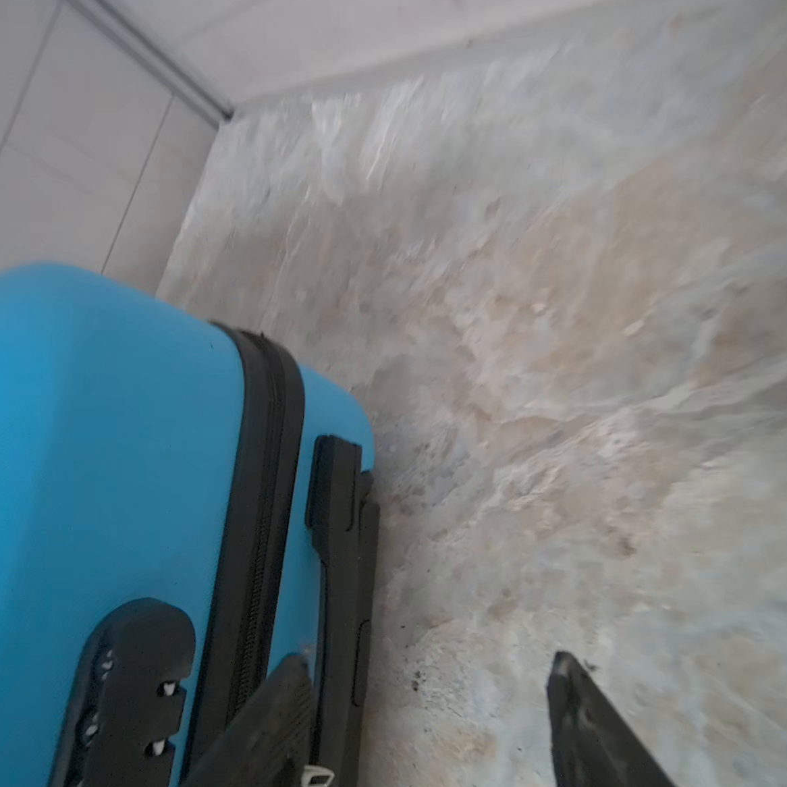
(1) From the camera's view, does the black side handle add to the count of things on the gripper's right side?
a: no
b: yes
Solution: a: no
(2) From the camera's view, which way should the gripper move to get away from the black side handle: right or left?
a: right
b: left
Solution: a: right
